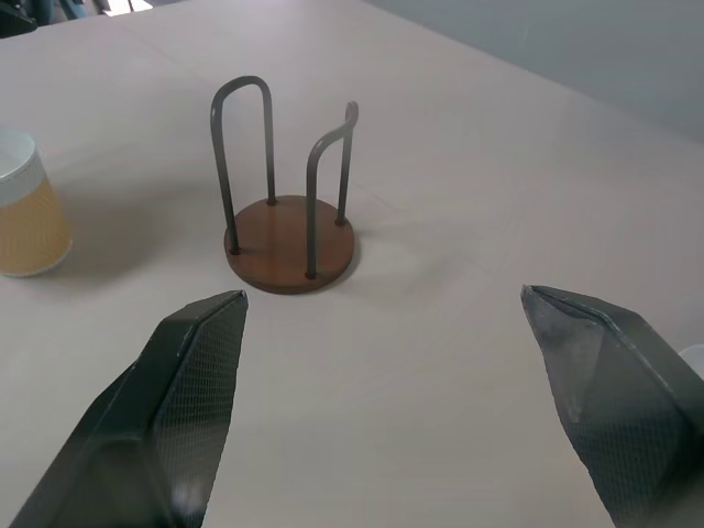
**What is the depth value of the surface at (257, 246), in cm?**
About 34.2 cm from the camera.

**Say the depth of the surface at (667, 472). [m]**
Roughly 0.061 m from the viewpoint.

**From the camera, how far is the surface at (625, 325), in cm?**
7.2 cm from the camera.

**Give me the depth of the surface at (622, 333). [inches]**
It's about 2.8 in away.

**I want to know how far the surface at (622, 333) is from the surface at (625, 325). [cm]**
Close to 0.3 cm.

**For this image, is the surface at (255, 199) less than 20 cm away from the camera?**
no

